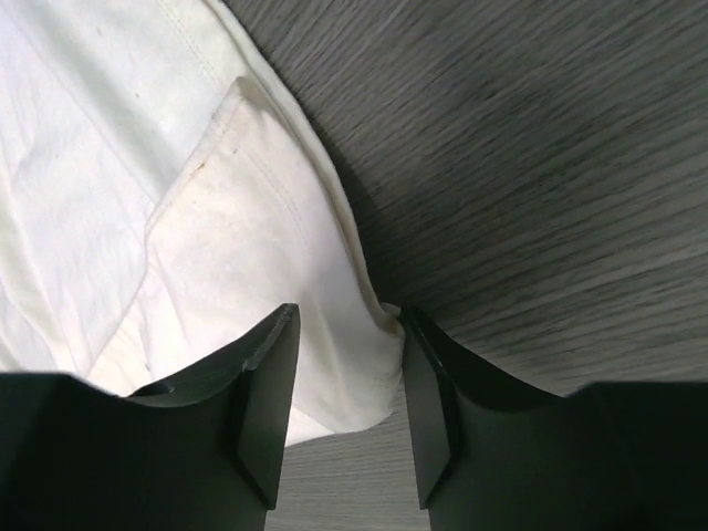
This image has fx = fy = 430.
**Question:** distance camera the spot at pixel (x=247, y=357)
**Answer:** 0.096 metres

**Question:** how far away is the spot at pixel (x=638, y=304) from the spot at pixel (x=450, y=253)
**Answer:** 0.052 metres

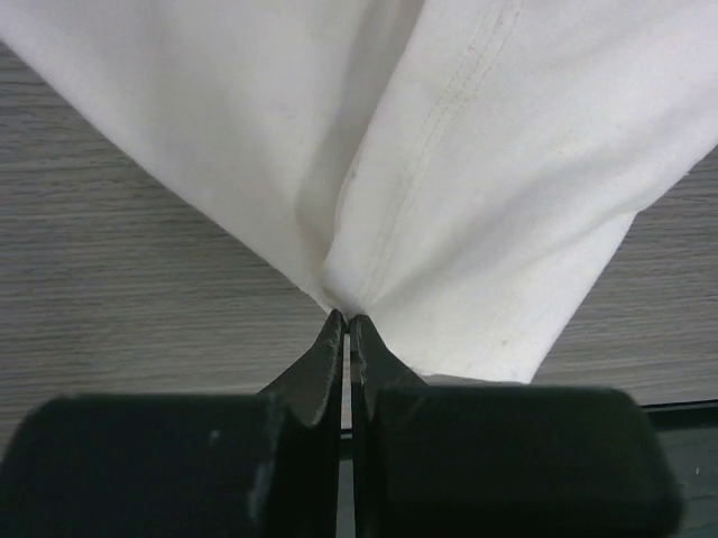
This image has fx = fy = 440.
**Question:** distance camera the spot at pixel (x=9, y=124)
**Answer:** 0.125 metres

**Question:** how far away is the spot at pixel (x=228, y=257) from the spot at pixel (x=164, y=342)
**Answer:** 0.044 metres

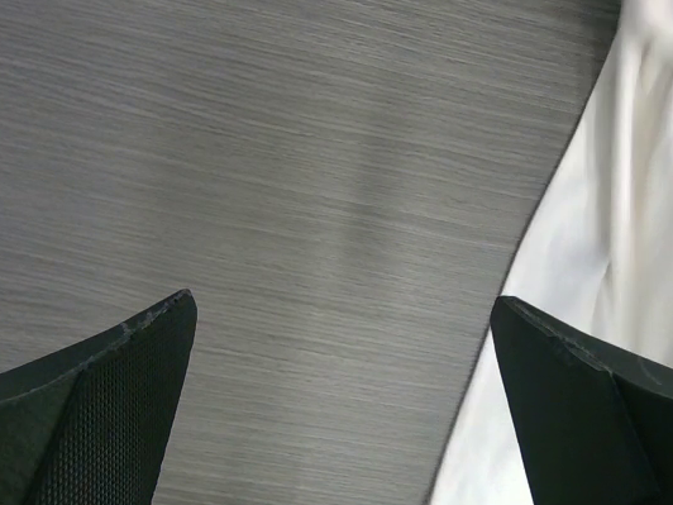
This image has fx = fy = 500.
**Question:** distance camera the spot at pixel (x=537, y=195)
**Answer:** 0.327 metres

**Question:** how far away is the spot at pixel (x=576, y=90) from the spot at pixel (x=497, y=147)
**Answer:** 0.066 metres

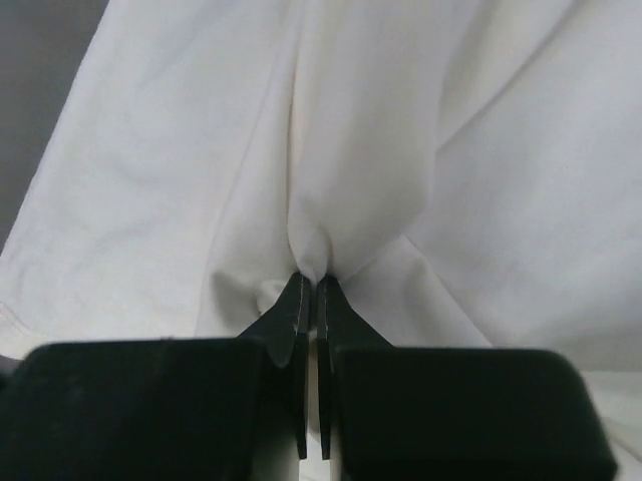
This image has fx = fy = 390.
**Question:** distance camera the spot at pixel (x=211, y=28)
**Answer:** 0.141 metres

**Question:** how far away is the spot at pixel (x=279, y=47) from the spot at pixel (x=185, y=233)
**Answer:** 0.081 metres

